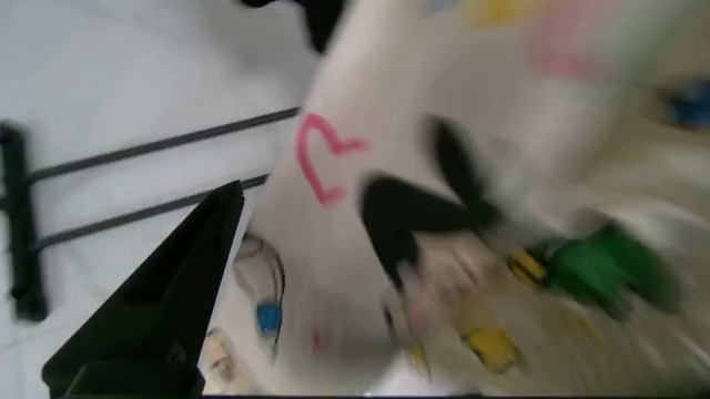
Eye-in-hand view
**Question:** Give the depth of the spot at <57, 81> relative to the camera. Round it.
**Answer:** 79cm

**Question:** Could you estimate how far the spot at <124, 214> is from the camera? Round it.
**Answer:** 71cm

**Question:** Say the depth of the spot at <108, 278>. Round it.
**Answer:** 67cm

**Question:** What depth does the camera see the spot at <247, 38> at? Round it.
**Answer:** 91cm

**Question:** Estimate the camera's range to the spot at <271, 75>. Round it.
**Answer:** 88cm

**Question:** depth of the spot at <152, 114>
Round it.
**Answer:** 80cm

